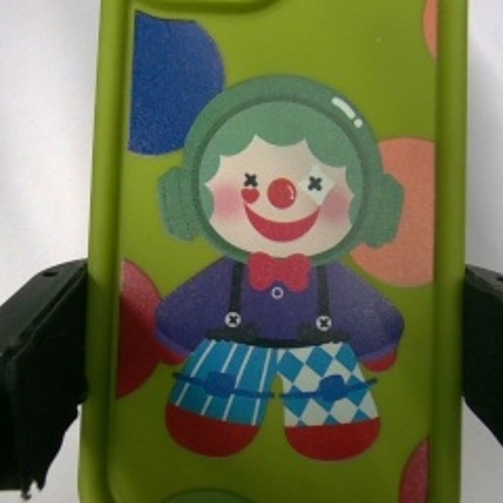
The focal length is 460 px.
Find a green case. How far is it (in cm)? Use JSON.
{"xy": [277, 237], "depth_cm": 7.9}
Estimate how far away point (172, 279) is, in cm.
7.9
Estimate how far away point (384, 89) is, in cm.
8.0
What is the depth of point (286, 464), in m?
0.077
